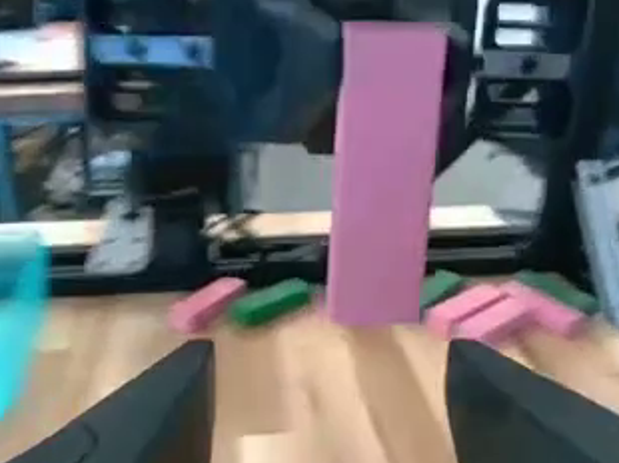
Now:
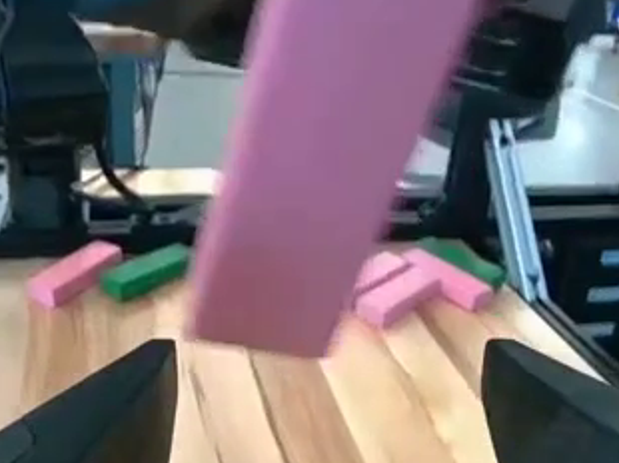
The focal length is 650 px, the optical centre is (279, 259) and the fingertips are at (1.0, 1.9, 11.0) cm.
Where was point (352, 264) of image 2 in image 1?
[433, 292]
